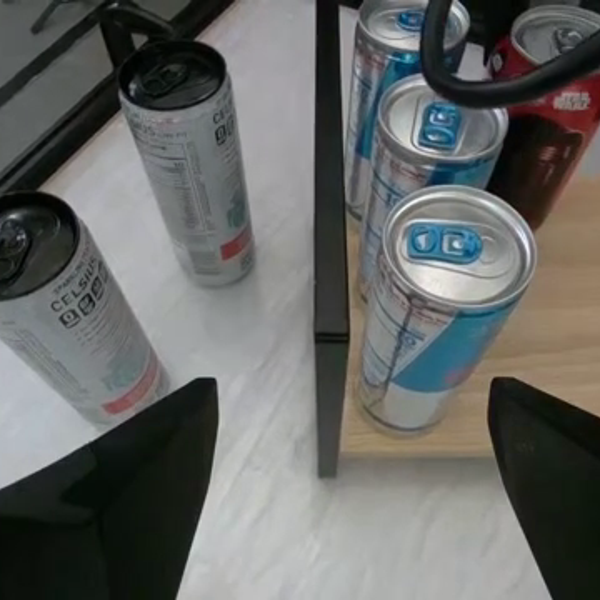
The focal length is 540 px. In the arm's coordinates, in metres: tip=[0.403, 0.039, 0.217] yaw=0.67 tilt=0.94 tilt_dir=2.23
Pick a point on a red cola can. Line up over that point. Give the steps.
Red cola can: at (555, 122)
Spot straight below the gripper: (316, 564)
Gap right in the picture ~ 0.111 m
Gap up in the picture ~ 0.164 m
Picture right, in the arm's axes = (cos(yaw), sin(yaw)) = (cos(0.67), sin(0.67)) = (0.784, 0.621)
Picture up, in the arm's axes = (-sin(yaw), cos(yaw)) = (-0.621, 0.784)
Move = gap right * picture right + gap up * picture up = 0.111 * (0.784, 0.621) + 0.164 * (-0.621, 0.784) = (-0.015, 0.198) m
Target = tip + move = (0.403, 0.039) + (-0.015, 0.198) = (0.388, 0.237) m
Distance to move = sqrt((-0.015)**2 + 0.198**2) = 0.199 m
Lined up before the move (within 0.02 m)? 0.199 >= 0.02, so no
